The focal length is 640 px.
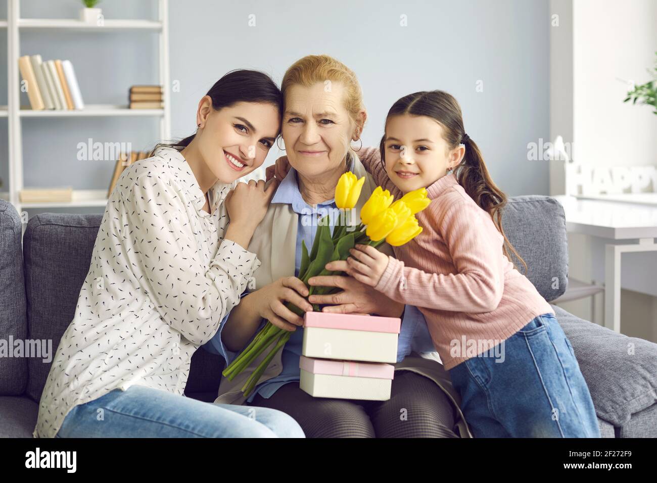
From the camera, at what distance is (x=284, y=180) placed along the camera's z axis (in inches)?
61.9

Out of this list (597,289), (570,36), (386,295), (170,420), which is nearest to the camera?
(170,420)

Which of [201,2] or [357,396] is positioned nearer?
[357,396]

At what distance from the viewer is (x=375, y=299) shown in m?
1.36

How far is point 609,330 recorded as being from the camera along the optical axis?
5.44 ft

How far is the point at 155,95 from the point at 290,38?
0.85 metres

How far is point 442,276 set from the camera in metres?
1.26

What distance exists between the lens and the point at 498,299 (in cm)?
126

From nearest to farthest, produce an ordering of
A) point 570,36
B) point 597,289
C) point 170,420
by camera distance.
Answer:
point 170,420 < point 597,289 < point 570,36

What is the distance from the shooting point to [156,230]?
1268 millimetres

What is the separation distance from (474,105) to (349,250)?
113 inches

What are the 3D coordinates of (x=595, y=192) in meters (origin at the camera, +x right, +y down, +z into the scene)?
(1.52, -0.28, 3.64)

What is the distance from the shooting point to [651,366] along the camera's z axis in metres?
1.42

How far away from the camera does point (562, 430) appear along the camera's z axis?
121 cm

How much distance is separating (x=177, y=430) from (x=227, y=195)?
2.01 feet

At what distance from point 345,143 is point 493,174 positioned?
104 inches

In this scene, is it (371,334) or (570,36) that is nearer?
(371,334)

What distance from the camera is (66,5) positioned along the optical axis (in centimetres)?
358

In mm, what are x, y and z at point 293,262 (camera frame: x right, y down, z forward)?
(-82, 49, 1498)

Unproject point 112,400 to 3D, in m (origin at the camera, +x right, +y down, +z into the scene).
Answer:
(-0.40, 0.29, 1.19)

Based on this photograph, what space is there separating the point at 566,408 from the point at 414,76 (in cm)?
292

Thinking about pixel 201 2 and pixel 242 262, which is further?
pixel 201 2
